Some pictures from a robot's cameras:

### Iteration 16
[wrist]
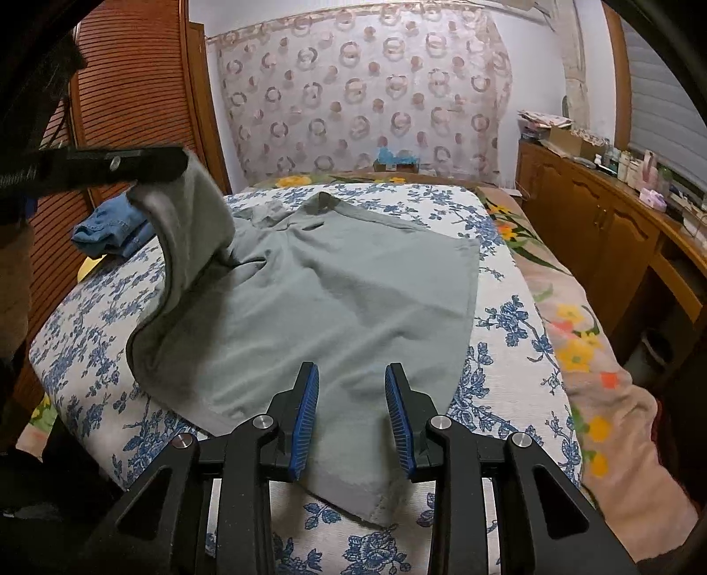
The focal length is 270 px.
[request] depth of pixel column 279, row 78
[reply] Roughly 5.2 feet.
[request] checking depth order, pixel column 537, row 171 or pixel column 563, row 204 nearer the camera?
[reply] Pixel column 563, row 204 sits closer.
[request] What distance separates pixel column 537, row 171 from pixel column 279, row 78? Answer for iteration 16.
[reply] They're about 6.5 feet apart.
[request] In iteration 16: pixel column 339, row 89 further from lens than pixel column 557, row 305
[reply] Yes

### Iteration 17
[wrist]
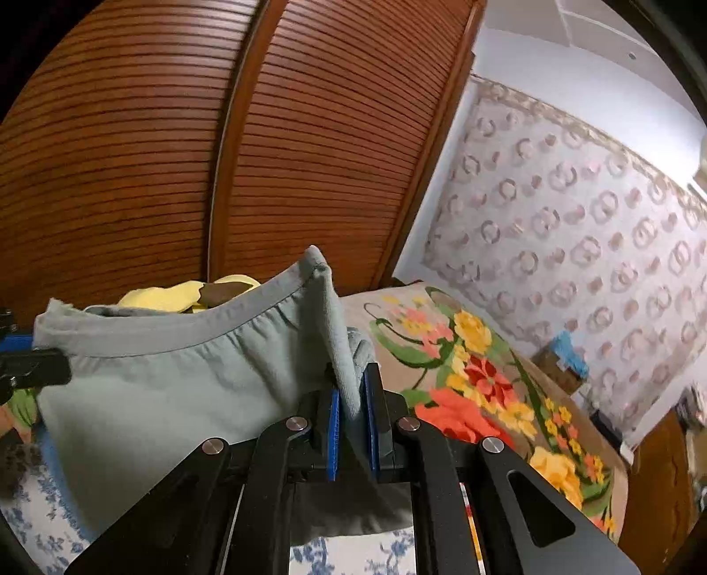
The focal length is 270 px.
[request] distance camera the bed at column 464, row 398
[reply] I'd say 2.2 feet.
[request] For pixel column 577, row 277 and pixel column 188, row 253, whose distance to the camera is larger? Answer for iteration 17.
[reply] Pixel column 577, row 277, it's more distant.
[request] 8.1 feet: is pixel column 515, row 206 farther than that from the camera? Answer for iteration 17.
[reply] No
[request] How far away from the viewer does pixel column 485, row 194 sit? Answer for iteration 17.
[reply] The camera is 5.0 feet from pixel column 485, row 194.
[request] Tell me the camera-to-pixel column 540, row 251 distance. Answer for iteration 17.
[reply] Close to 4.5 feet.
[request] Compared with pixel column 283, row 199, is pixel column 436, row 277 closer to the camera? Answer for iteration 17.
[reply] No
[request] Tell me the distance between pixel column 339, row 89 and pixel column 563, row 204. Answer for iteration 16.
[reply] 5.5 feet or so.
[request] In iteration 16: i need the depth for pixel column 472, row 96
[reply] Somewhere near 4.8 feet.
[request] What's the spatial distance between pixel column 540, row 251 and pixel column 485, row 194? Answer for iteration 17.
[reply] roughly 1.6 feet
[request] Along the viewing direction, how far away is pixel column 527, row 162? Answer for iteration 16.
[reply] Maybe 5.0 feet.
